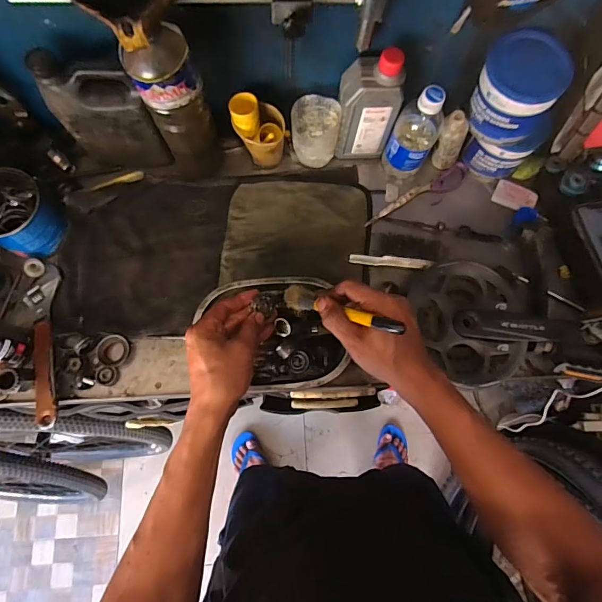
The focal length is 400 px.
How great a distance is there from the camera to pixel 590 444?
103.1 cm

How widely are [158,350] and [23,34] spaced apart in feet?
1.38

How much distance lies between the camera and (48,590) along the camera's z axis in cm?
123.7

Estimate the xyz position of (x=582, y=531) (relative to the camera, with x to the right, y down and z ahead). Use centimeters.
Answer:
(23.2, 19.0, 33.4)

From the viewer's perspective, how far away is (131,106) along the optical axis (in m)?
0.53

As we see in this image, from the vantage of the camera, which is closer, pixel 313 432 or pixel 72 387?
pixel 72 387

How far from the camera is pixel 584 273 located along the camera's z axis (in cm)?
58.4

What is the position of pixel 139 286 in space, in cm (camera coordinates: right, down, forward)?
(-24.1, -2.2, 60.4)

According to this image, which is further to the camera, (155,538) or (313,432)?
(313,432)

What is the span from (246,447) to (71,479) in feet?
1.62

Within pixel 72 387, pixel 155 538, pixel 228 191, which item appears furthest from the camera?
pixel 228 191

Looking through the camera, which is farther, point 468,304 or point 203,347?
point 468,304

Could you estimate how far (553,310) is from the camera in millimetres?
622

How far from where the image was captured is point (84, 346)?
574 mm

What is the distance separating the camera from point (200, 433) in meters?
0.39

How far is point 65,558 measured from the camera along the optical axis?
49.94 inches

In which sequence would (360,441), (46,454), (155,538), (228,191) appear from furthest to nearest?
(360,441) → (46,454) → (228,191) → (155,538)

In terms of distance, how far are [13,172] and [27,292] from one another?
0.551 ft

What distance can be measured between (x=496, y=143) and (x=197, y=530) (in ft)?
2.00

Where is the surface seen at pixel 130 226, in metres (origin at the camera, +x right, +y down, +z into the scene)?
(-0.264, -0.115, 0.629)

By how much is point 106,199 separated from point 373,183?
43.2 centimetres

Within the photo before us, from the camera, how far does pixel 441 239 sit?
641mm

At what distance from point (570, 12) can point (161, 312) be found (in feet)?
2.11
